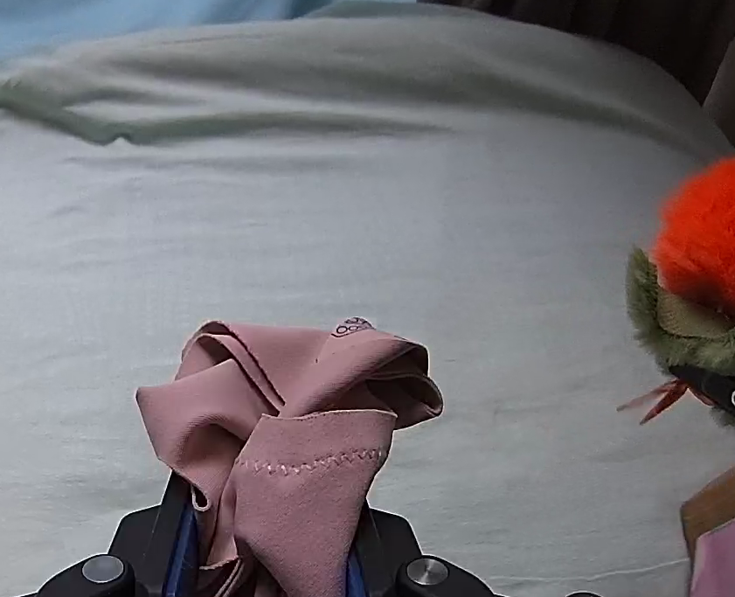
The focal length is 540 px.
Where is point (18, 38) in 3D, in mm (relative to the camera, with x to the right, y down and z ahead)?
(-468, -391, 579)

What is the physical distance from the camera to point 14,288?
27.2 centimetres

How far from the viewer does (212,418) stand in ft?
0.315

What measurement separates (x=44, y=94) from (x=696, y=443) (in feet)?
1.825

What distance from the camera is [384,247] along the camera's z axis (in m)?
0.347

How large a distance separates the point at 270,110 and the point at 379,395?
348mm

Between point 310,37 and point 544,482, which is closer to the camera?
point 544,482

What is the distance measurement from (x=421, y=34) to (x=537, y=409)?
36.8cm

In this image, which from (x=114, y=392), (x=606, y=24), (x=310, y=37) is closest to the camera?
(x=114, y=392)

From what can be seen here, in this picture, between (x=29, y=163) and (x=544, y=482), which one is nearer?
(x=544, y=482)

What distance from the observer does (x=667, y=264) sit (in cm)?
14.6

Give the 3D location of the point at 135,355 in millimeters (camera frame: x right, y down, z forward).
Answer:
(-121, 29, 263)

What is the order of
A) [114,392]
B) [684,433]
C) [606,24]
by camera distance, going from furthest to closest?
[606,24] > [684,433] > [114,392]

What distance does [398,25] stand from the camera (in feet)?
1.567

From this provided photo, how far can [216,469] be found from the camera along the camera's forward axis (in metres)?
0.093

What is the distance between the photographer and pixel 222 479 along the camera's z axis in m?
0.092

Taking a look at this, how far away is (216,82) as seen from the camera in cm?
40.4

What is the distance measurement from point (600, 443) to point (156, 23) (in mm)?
745

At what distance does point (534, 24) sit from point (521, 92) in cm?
13.8

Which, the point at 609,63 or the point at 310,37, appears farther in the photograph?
the point at 609,63

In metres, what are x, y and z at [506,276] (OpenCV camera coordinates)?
(0.094, -0.016, 0.353)

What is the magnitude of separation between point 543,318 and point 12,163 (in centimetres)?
40.2

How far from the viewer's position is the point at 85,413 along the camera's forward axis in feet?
0.771
